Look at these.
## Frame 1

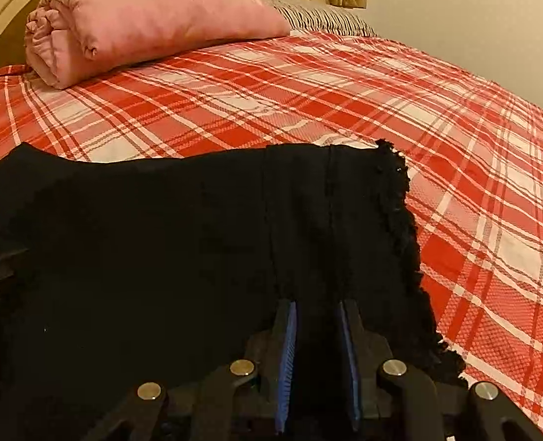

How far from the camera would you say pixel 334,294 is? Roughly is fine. 0.12m
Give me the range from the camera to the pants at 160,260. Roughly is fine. 0.14m
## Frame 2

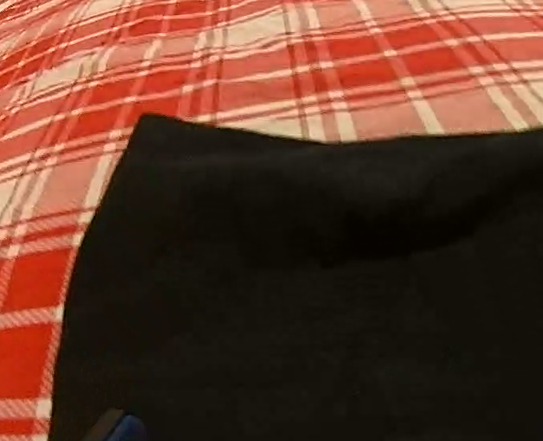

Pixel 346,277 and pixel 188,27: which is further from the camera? Pixel 188,27
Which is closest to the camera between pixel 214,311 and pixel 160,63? Pixel 214,311
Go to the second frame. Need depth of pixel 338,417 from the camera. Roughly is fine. 0.11m
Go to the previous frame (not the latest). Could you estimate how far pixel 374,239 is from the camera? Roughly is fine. 0.13m
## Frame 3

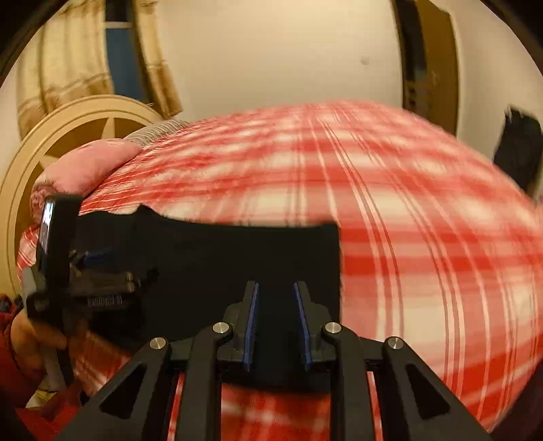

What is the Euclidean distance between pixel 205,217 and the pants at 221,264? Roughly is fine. 0.13m
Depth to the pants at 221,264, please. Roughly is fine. 0.21m
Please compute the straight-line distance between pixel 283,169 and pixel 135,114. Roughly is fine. 1.63m
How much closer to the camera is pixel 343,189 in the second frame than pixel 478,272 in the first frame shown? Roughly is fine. 0.03m
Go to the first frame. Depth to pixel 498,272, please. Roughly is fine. 0.18m
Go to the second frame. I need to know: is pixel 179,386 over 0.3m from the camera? No
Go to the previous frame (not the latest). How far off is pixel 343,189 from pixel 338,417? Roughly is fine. 0.06m
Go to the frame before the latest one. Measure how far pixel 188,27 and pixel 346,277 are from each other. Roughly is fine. 0.33m
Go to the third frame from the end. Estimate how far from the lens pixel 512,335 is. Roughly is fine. 0.14m
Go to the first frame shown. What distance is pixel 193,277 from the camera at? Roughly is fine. 0.13m
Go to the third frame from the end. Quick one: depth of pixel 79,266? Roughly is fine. 0.13m
